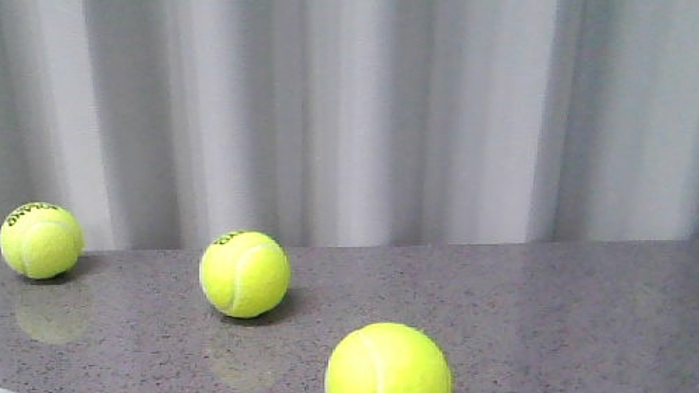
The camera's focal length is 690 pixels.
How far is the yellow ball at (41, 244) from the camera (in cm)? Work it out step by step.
Actual size ≈ 6.6 cm
Opposite edges: (41, 202), (41, 278)
Size in pixels = 278 - 202 = 76 px
Depth = focal length · actual size / size in pixels = 690 · 6.6 / 76 = 59.9 cm
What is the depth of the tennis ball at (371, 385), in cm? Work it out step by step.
Actual size ≈ 6.7 cm
Opposite edges: (324, 385), (451, 385)
Size in pixels = 451 - 324 = 127 px
Depth = focal length · actual size / size in pixels = 690 · 6.7 / 127 = 36.4 cm
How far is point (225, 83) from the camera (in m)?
0.622
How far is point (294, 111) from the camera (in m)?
0.649
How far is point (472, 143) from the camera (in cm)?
64.9
